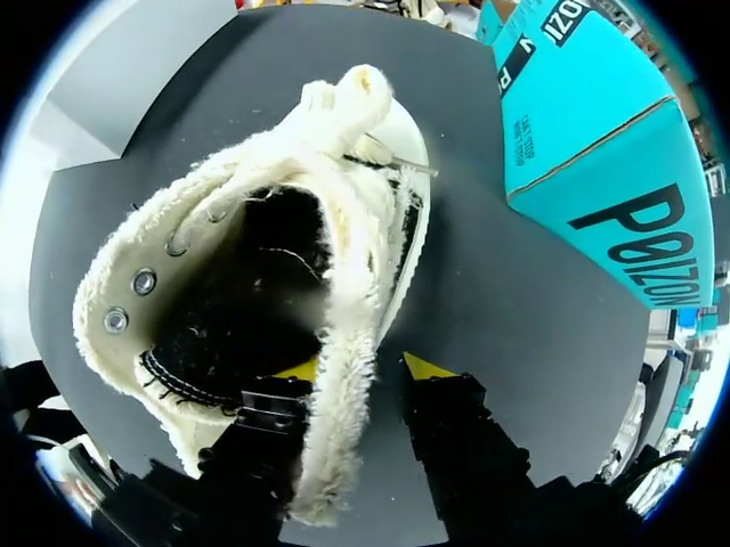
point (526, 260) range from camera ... 6.0 inches
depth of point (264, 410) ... 2.5 inches
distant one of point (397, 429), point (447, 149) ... Point (447, 149)
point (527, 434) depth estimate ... 5.4 inches
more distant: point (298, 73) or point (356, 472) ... Point (298, 73)
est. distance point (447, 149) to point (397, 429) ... 7.8 inches
